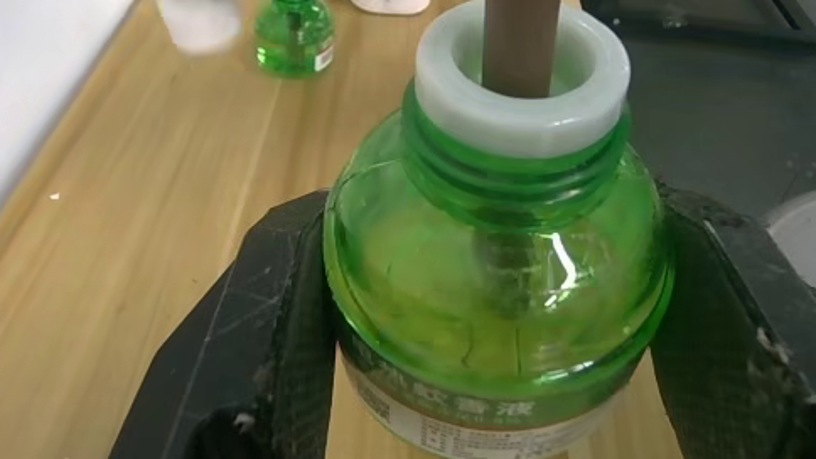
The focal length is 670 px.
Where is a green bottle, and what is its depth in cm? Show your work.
Pixel: (292, 29)
Opposite edges: (257, 22), (332, 22)
Size in the image = 332 − 257 = 75 px
Actual size ≈ 4.1 cm
Distance = focal length × actual size ÷ size in the image = 670 × 4.1 ÷ 75 = 36.6 cm
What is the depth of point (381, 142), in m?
0.078
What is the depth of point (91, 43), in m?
0.347
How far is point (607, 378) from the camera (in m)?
0.075
